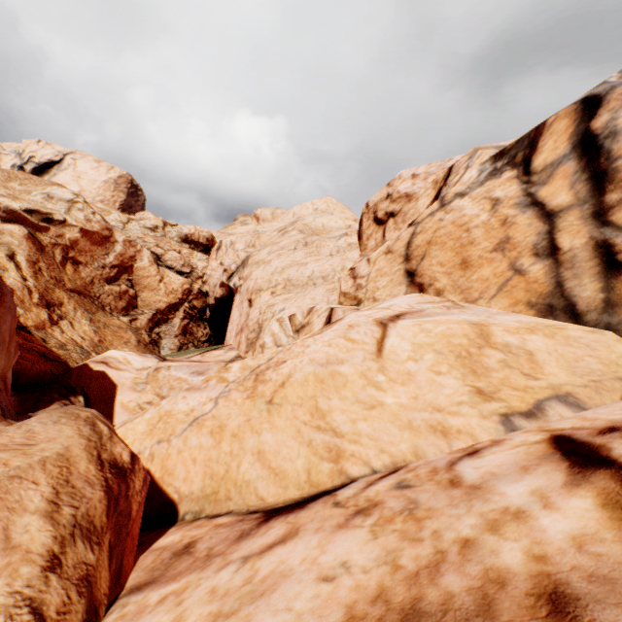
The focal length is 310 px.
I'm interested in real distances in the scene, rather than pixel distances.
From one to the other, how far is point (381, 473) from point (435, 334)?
352cm

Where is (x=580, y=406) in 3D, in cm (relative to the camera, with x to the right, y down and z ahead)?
(448, 159, 517)

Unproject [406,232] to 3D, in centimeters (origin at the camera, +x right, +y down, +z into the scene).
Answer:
(368, -301, 1197)

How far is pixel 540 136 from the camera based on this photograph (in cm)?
870

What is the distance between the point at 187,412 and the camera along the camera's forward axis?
7.96 m

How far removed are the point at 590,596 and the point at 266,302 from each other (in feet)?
44.3

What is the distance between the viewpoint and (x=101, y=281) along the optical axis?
18797 millimetres

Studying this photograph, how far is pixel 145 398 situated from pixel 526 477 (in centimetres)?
1156

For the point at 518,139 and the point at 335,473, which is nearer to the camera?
the point at 335,473

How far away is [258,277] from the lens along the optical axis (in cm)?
1709

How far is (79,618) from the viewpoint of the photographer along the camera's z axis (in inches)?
110

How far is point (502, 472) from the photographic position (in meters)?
3.11

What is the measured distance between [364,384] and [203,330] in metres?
20.9

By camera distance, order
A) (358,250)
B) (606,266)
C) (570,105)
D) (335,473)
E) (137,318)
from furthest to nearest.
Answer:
(137,318) > (358,250) > (570,105) > (606,266) > (335,473)

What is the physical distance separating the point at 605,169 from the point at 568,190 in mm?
764

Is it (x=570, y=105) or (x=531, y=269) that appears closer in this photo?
(x=531, y=269)

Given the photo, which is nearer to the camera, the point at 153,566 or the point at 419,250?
the point at 153,566

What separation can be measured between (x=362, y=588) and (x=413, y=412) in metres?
3.98

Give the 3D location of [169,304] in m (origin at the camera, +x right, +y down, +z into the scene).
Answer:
(-10.16, -0.45, 22.34)

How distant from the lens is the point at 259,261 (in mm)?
18672

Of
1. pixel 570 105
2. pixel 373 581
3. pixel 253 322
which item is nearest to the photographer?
pixel 373 581

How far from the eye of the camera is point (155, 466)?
6781 mm

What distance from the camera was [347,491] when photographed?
4359 mm
